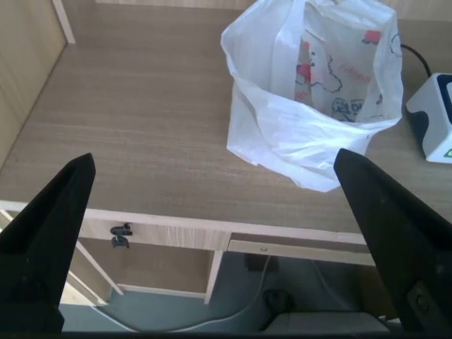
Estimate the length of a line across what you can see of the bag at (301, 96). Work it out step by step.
Actual size ≈ 20.3 cm
Opposite edges: (233, 96), (401, 96)
Size in the image = 401 - 233 = 168 px
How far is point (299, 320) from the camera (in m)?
0.964
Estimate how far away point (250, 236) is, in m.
0.457
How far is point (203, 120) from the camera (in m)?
0.457
